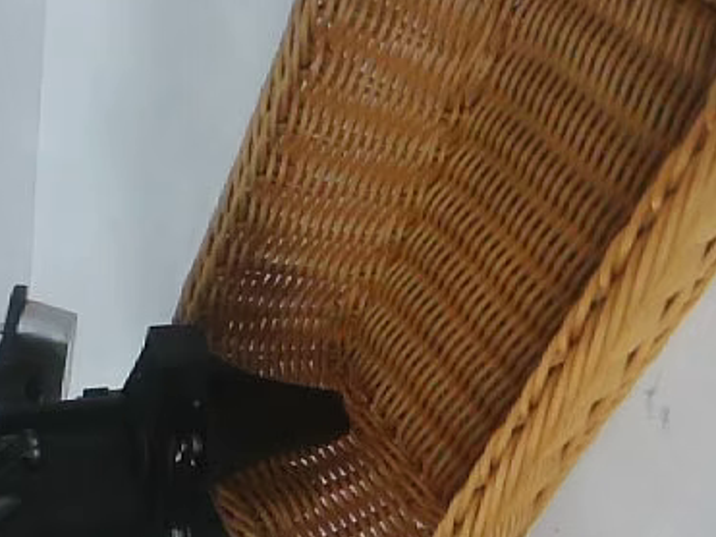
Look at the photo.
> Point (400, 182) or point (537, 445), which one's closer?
Point (537, 445)
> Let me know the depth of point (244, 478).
Around 0.390 meters
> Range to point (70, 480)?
Around 0.342 meters
